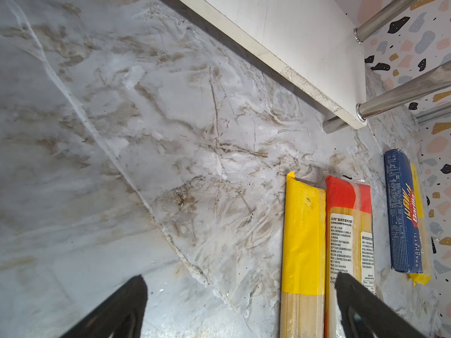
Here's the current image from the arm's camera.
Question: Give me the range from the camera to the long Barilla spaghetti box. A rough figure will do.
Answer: 0.42 m from the camera.

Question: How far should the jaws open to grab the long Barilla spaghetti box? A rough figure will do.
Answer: Around 0.06 m across.

